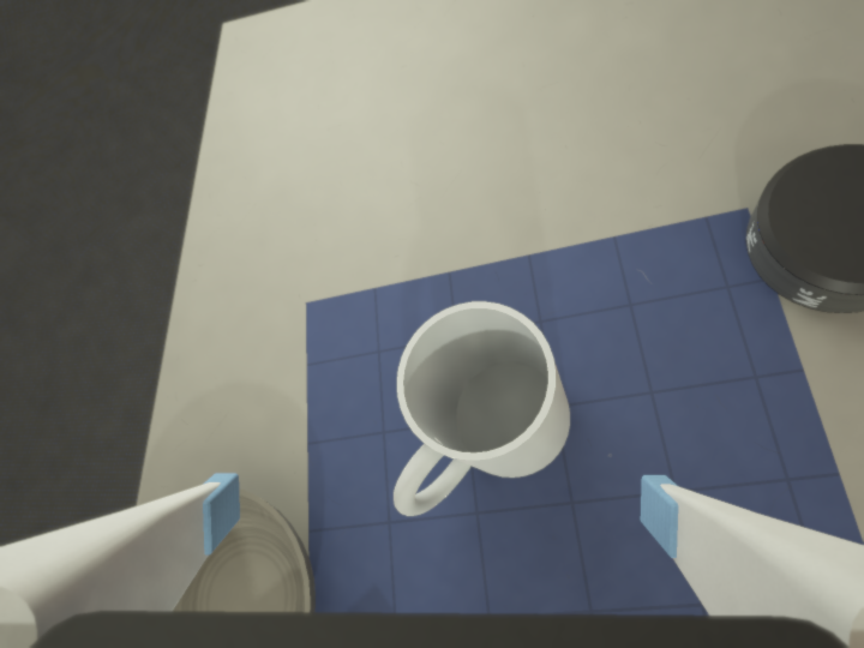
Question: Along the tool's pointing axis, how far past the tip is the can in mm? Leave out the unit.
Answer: 139

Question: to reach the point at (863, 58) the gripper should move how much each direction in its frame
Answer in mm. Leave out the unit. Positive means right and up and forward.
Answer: [257, 192, 206]

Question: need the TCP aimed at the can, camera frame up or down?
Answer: up

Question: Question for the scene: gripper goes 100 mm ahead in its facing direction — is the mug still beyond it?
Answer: yes

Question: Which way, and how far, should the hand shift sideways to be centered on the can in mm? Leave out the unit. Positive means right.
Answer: 188

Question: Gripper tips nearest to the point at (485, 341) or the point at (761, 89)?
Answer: point at (485, 341)

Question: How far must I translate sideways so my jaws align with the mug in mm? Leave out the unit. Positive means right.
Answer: 23

